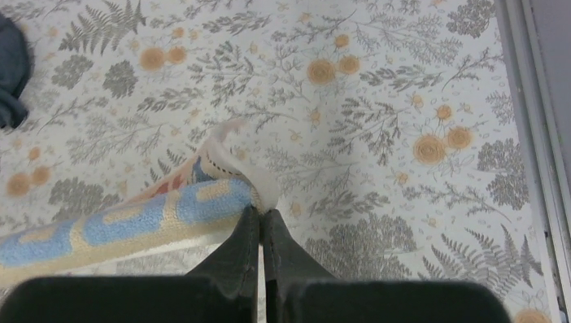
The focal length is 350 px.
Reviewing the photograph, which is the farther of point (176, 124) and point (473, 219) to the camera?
point (176, 124)

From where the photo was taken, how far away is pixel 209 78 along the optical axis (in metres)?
0.527

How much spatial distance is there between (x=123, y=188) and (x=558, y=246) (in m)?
0.576

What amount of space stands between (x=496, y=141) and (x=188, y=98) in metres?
0.427

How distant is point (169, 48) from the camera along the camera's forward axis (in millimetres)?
543

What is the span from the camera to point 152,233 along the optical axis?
0.150 m

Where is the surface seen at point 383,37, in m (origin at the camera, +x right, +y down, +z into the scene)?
(0.138, -0.176, 0.513)

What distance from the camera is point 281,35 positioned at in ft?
1.735

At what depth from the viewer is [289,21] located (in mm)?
532

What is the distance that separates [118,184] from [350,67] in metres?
0.378

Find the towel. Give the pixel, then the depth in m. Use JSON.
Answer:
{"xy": [119, 224], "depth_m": 0.151}

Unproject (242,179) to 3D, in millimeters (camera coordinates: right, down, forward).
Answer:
(-19, 8, 153)

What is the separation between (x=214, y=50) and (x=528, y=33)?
1.427ft

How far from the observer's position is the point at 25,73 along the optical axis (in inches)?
21.50

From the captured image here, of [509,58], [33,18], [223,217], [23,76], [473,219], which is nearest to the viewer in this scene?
[223,217]

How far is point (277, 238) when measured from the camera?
0.103m

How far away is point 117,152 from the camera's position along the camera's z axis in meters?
0.517

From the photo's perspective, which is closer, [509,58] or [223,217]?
[223,217]
